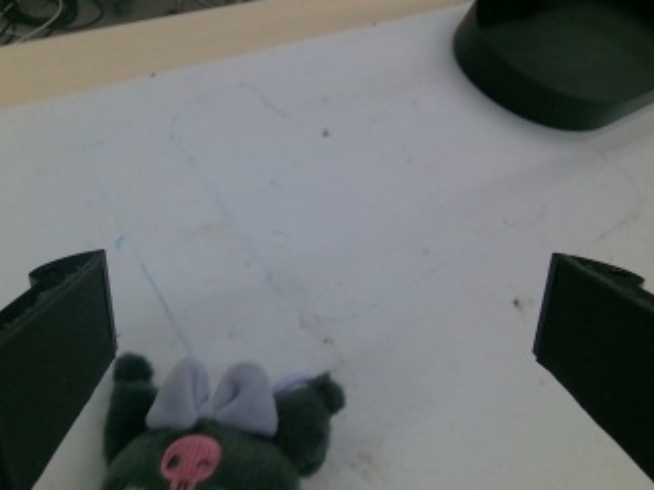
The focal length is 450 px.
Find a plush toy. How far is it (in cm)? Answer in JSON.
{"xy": [240, 439], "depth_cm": 14.1}
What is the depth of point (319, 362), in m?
0.209
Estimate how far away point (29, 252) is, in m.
0.213
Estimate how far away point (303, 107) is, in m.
0.304
